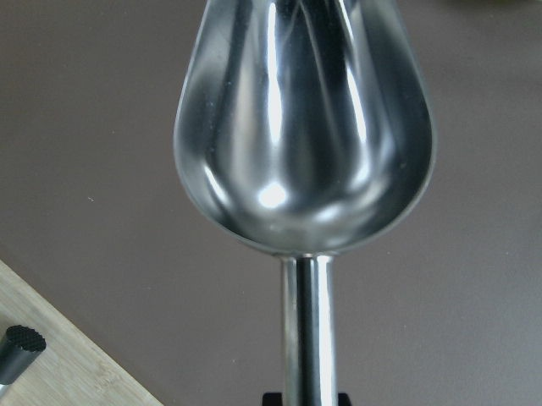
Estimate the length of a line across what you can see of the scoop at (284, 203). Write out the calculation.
Real size ≈ 7.9 cm
Opposite edges: (194, 203), (414, 203)
Size in the image = 414 - 194 = 220 px
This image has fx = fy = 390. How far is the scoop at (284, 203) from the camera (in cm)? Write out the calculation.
Distance from the camera = focal length · real size / size in the image = 390 · 7.9 / 220 = 14.0 cm
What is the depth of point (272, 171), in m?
0.136
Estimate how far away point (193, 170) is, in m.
0.140
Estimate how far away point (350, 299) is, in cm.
32.9
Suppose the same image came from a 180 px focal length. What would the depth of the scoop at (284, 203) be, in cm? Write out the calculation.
Distance from the camera = focal length · real size / size in the image = 180 · 7.9 / 220 = 6.5 cm
